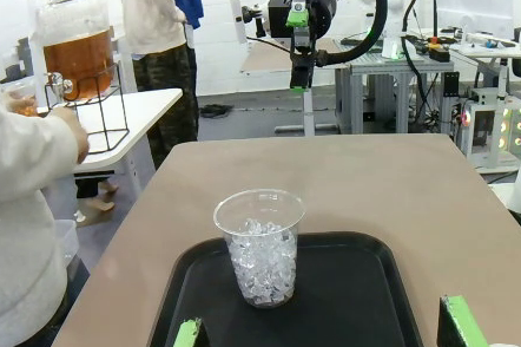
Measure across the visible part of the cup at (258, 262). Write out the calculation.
Actual span ≈ 12.7 cm
Endpoints: (258, 189), (258, 307)
Apparent span = 307 − 189 = 118 px
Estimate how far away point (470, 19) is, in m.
2.20
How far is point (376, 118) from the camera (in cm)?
310.1
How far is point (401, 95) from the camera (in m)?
2.41
